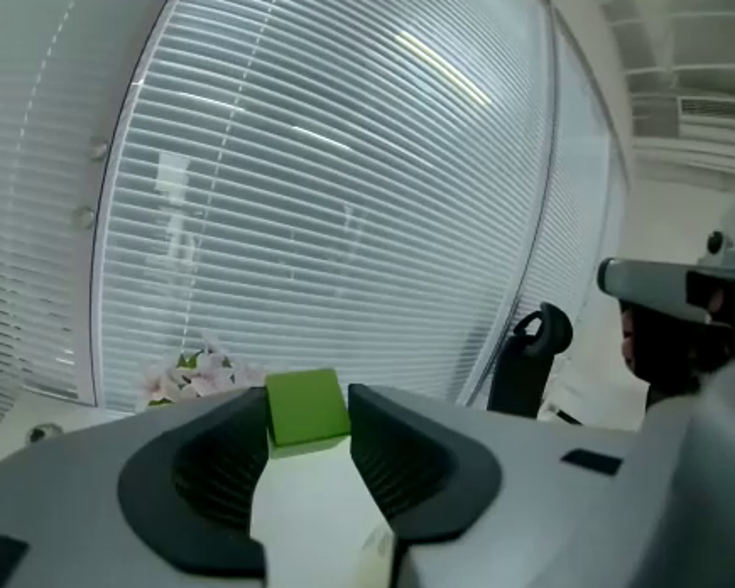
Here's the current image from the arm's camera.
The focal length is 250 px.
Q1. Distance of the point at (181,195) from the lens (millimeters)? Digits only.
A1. 283

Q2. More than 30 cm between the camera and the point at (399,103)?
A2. yes

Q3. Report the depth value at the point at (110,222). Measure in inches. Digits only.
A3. 9.2

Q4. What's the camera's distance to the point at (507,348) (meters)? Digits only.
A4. 0.773

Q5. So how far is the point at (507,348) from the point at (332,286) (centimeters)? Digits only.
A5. 61.5

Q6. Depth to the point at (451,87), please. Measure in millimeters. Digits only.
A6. 472

